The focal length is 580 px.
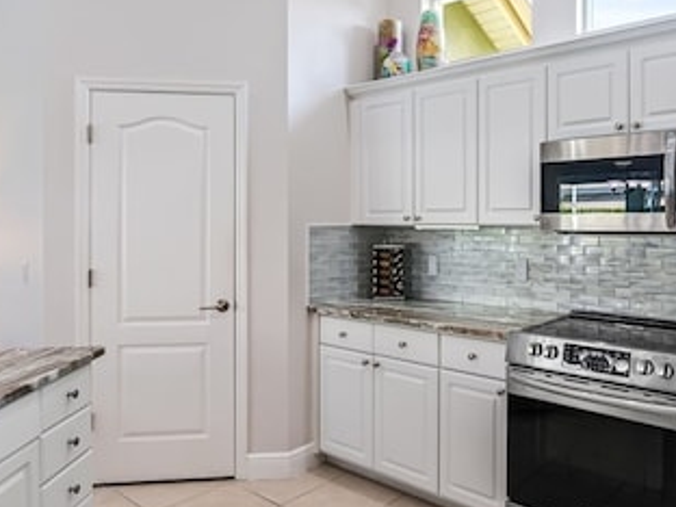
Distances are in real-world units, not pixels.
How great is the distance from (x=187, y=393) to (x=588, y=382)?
85.2 inches

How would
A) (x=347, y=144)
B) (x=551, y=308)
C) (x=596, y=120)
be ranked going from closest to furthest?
(x=596, y=120)
(x=551, y=308)
(x=347, y=144)

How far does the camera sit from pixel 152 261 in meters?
3.38

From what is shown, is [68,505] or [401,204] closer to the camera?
[68,505]

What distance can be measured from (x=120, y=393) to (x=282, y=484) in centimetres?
99

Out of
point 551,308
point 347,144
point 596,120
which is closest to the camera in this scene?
point 596,120

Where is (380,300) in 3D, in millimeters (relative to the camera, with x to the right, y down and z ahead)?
(282, 275, 3541)

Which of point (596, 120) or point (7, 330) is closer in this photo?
point (596, 120)

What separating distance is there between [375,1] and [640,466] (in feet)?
10.6

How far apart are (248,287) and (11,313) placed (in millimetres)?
1363

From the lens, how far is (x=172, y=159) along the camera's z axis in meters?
3.35

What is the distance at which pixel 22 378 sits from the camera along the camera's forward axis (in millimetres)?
1997

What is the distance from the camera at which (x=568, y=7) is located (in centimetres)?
298

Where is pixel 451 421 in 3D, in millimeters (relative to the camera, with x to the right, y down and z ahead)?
(555, 788, 2735)

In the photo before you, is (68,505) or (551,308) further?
(551,308)

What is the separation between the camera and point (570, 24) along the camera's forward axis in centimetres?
297

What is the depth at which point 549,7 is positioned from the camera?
10.0 feet

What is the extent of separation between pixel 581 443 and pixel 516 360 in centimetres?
41

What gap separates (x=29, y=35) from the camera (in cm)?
340

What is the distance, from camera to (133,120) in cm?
332

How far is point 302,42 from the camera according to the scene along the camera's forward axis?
133 inches

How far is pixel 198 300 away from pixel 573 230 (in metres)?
2.04

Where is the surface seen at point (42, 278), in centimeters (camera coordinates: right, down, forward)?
(-148, 12, 333)
